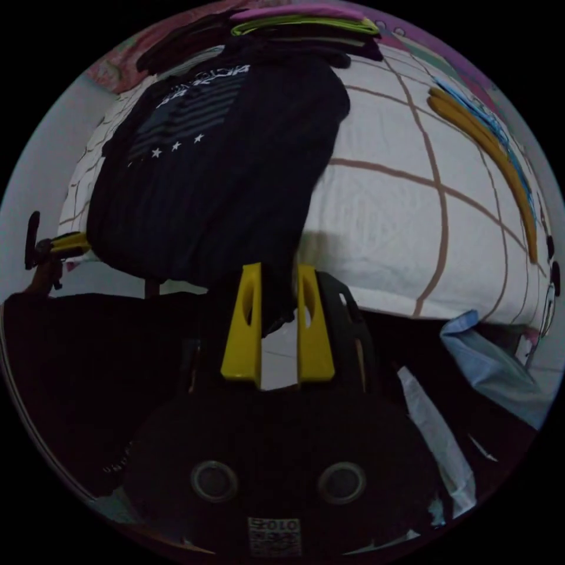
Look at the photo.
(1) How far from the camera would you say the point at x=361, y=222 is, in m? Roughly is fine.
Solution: 0.21
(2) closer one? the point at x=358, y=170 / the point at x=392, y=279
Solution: point at x=358, y=170
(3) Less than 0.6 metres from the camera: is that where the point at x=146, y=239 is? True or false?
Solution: true
